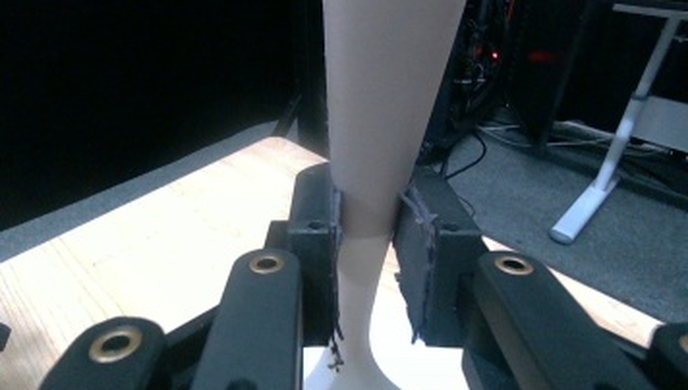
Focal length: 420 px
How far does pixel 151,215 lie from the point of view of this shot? 53 cm
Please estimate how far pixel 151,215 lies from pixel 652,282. 137 cm
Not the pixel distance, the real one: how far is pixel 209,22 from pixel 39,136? 68 cm
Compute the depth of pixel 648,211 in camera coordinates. 153 cm
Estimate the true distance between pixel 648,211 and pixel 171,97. 176 cm
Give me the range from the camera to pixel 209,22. 148 cm
